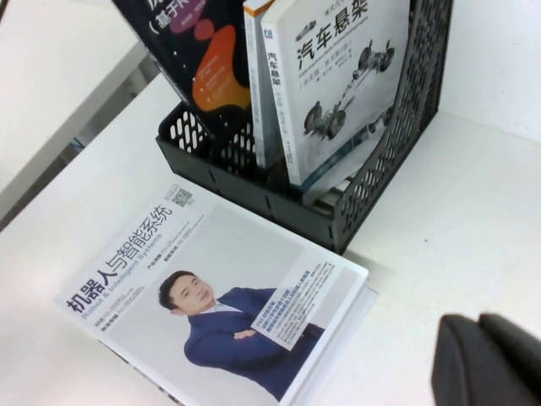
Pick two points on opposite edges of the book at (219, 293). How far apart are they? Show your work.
Actual span ≈ 21.2 cm
Edges: (159, 387), (267, 220)
Span in the image = sqrt((267 - 159)^2 + (387 - 220)^2) = 199 px
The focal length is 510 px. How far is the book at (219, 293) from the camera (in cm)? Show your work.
Depth = focal length * actual span / span in the image = 510 * 21.2 / 199 = 54.3 cm
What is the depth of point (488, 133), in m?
0.643
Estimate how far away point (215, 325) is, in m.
0.535
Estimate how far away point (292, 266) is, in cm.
55.8
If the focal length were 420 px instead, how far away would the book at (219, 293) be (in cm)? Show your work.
Depth = focal length * actual span / span in the image = 420 * 21.2 / 199 = 44.7 cm
